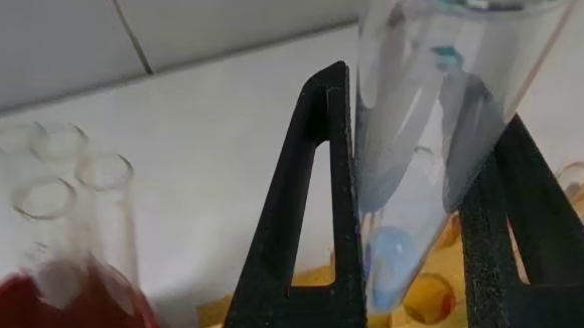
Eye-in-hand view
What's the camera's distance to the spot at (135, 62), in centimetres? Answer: 41.6 cm, roughly.
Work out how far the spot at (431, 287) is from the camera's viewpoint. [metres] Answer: The depth is 0.281 m.
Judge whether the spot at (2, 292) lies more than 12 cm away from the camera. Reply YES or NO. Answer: YES
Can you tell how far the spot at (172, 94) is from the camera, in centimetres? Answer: Roughly 42.5 cm.
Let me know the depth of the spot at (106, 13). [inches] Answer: Its depth is about 14.5 in.
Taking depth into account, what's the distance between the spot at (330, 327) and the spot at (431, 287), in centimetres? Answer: 21.2 cm or so.
